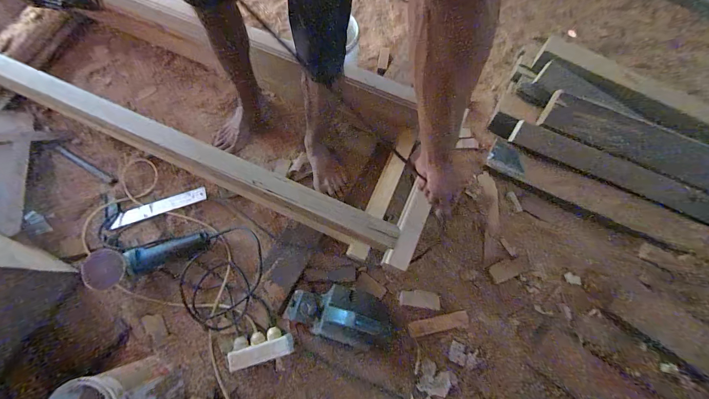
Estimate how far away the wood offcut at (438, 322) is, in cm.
83.8
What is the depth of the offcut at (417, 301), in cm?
87.0
